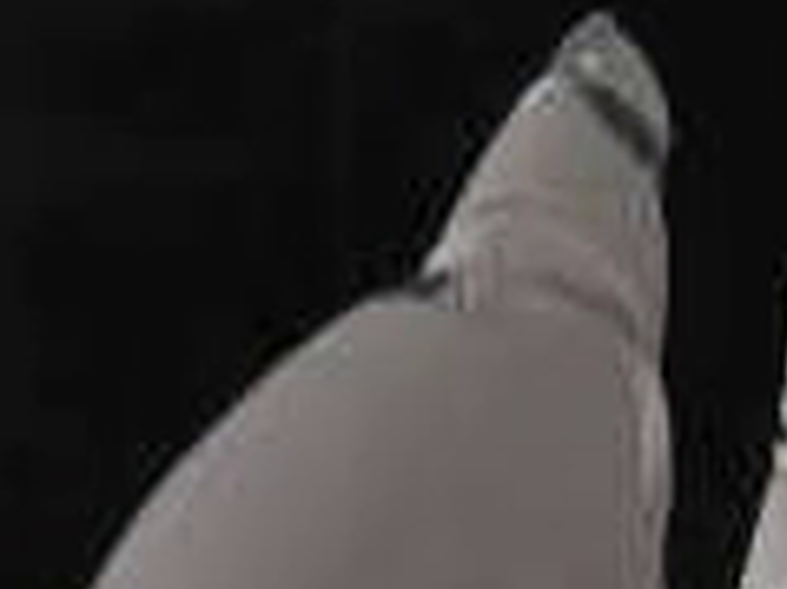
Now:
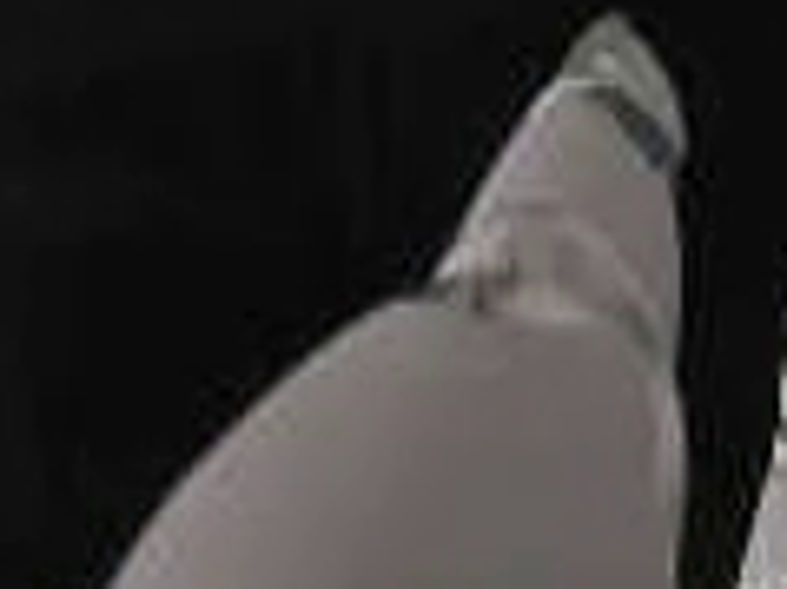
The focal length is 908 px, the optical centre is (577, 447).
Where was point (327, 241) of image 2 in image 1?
[309, 217]
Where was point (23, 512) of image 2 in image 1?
[1, 464]
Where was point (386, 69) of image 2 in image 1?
[374, 51]
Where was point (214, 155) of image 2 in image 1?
[202, 125]
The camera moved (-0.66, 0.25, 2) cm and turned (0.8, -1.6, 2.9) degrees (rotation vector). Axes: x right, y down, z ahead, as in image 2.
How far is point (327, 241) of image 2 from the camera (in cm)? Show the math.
In image 1: (309, 217)
Lens distortion: too large to triangulate
Estimated depth ≈ 72.1 cm
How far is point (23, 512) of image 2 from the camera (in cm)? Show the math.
In image 1: (1, 464)
Lens distortion: too large to triangulate
Estimated depth ≈ 67.0 cm
